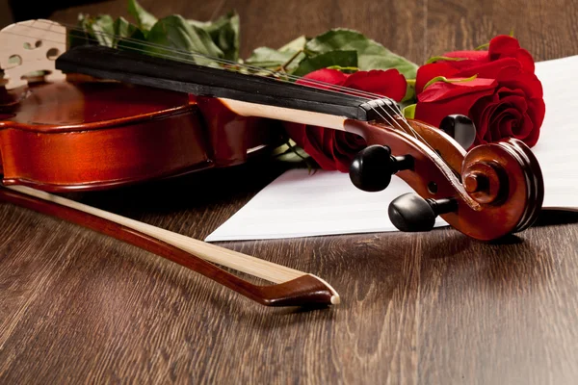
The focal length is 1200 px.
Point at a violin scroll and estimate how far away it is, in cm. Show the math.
Position in the image: (453, 180)
Endpoints: (358, 155), (541, 203)
Span in pixels = sqrt((541 - 358)**2 + (203 - 155)**2) = 189 px
Physical span ~ 9.1 cm
Distance = focal length * physical span / span in pixels = 1200 * 9.1 / 189 = 57.8 cm
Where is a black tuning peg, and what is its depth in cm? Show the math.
Position in the image: (418, 212)
Endpoints: (389, 216), (457, 206)
Span in pixels = sqrt((457 - 389)**2 + (216 - 206)**2) = 69 px
Physical span ~ 3.2 cm
Distance = focal length * physical span / span in pixels = 1200 * 3.2 / 69 = 55.7 cm
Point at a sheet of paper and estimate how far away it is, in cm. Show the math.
Position in the image: (559, 132)
Endpoints: (559, 59), (559, 207)
Span in pixels = 207 - 59 = 148 px
Physical span ~ 8.9 cm
Distance = focal length * physical span / span in pixels = 1200 * 8.9 / 148 = 72.2 cm
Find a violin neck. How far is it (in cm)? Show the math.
Position in the image: (218, 86)
Endpoints: (59, 57), (377, 117)
Span in pixels = sqrt((377 - 59)**2 + (117 - 57)**2) = 324 px
Physical span ~ 18.8 cm
Distance = focal length * physical span / span in pixels = 1200 * 18.8 / 324 = 69.6 cm
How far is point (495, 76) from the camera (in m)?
0.688
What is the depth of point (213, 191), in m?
0.742
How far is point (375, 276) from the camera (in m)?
0.598
